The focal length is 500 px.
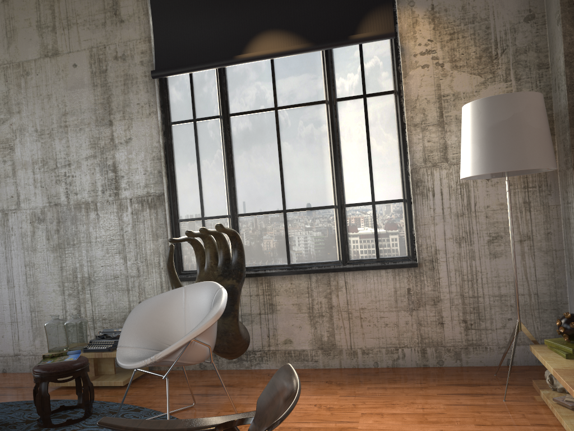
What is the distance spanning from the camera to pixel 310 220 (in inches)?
196

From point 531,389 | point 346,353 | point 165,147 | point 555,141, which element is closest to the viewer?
point 531,389

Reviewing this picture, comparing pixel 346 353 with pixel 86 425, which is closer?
pixel 86 425

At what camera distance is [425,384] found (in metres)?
4.15

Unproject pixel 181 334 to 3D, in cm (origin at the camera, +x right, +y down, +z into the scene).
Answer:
(-83, 81, 393)

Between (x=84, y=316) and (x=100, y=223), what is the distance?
1.05 meters

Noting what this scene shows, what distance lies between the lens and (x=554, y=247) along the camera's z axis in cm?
435

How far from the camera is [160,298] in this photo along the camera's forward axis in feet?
13.2

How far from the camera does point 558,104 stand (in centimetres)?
418

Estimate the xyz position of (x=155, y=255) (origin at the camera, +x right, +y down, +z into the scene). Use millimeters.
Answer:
(-1392, 249, 5262)

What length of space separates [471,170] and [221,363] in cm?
307

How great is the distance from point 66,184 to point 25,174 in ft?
1.79

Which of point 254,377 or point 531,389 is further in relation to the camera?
point 254,377

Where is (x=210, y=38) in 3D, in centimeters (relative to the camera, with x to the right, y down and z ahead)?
(-77, -195, 503)

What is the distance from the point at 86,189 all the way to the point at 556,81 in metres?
4.71

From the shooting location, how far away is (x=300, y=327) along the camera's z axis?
16.1 feet

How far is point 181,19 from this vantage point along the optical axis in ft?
16.8

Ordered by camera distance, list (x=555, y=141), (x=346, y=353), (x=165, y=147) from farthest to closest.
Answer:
(x=165, y=147)
(x=346, y=353)
(x=555, y=141)

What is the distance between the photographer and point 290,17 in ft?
15.9

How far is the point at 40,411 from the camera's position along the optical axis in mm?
3840

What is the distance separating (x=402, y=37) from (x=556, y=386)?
3203 mm

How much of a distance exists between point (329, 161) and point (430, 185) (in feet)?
3.26

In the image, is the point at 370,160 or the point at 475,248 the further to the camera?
the point at 370,160
